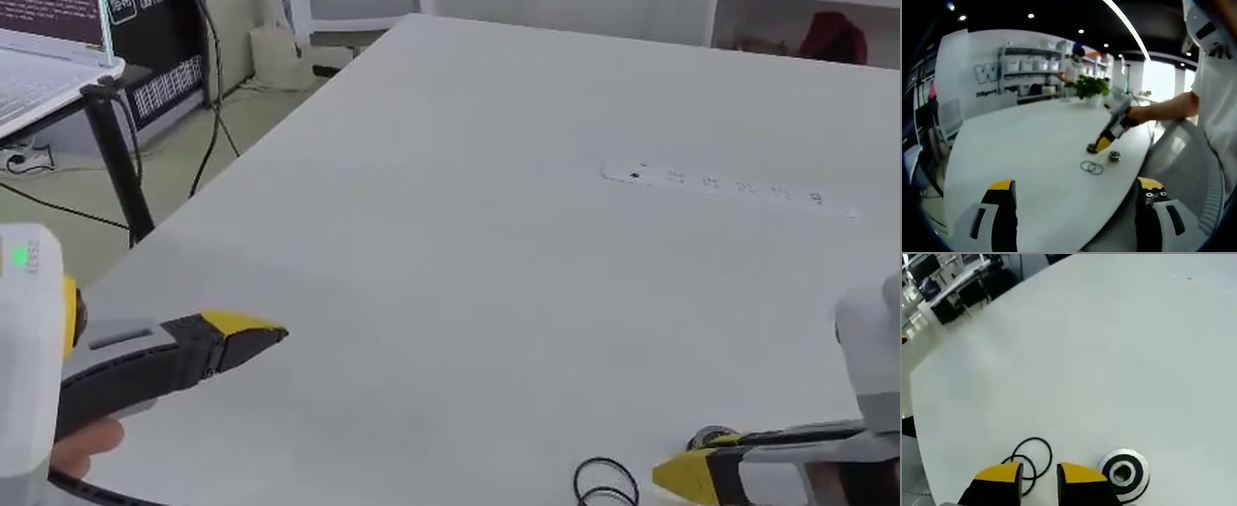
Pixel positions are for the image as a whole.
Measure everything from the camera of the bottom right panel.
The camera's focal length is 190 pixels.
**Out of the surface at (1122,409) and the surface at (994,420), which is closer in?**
the surface at (1122,409)

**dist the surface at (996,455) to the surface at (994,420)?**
47 mm

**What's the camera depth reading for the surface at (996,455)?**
174 mm

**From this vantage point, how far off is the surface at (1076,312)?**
314 mm

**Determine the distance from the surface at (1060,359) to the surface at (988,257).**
593 mm

